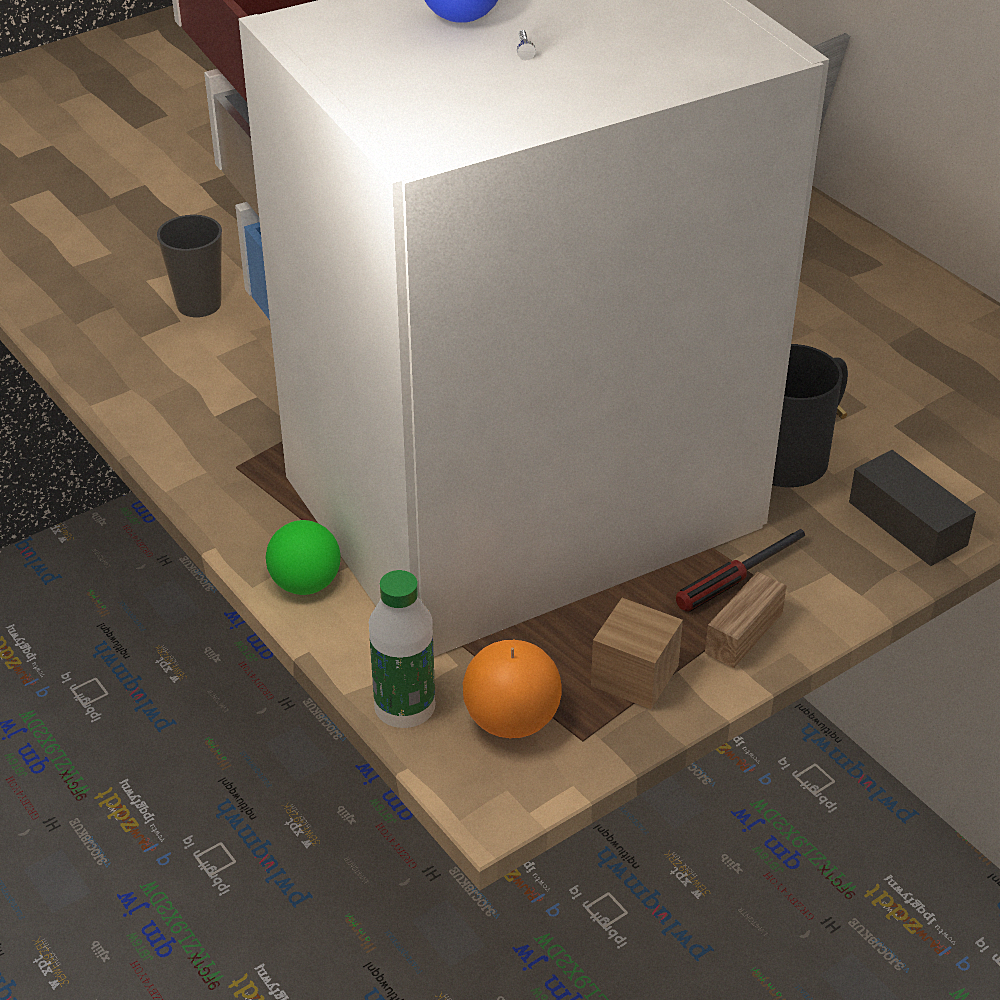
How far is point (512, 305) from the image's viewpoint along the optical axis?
1365 millimetres

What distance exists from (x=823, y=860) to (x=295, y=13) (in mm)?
1417

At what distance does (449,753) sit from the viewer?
1.491 meters

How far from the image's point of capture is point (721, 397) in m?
1.550

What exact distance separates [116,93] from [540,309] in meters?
1.123

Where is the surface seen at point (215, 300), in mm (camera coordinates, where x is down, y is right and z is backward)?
(-214, -306, -1942)

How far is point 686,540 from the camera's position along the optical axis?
1647 millimetres

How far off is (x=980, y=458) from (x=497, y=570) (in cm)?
53.5

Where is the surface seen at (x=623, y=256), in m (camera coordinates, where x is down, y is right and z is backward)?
(-0.188, 0.095, -1.392)

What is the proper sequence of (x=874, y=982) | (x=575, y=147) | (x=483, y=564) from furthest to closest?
(x=874, y=982) > (x=483, y=564) > (x=575, y=147)

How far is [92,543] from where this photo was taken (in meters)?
2.847

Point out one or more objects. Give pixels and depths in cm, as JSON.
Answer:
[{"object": "block", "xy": [745, 619], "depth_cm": 155.0}, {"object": "bolt", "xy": [525, 47], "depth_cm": 137.0}]

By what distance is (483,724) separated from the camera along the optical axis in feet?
4.830

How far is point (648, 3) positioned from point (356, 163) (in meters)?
0.311

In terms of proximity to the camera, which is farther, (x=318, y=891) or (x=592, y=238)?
(x=318, y=891)

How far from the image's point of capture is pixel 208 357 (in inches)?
74.50

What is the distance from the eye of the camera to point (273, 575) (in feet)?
5.254

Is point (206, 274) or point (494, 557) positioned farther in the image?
point (206, 274)
